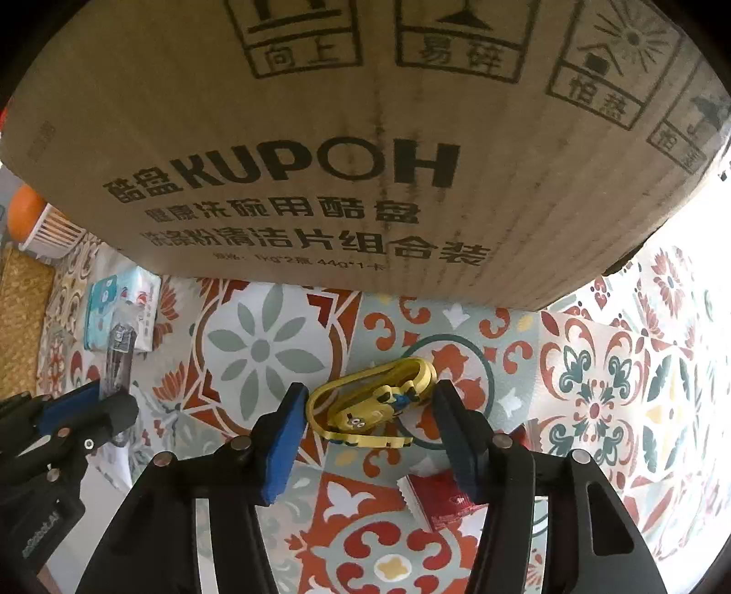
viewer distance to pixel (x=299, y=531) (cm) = 11.0
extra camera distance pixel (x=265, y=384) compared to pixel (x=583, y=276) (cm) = 5.7
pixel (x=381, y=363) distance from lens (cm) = 12.8
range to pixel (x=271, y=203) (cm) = 6.5
